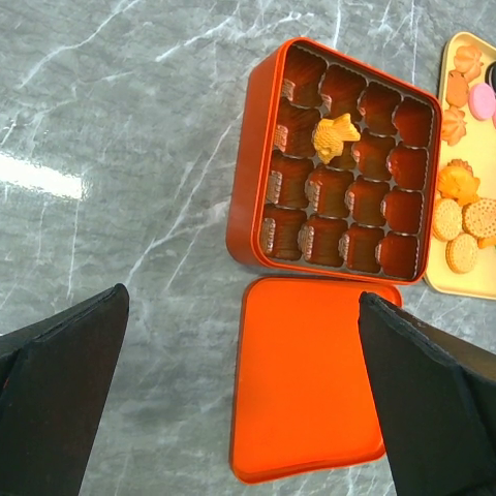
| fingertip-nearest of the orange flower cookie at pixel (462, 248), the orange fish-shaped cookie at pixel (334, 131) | orange fish-shaped cookie |
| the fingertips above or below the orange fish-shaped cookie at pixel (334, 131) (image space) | below |
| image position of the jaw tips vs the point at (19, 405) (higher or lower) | higher |
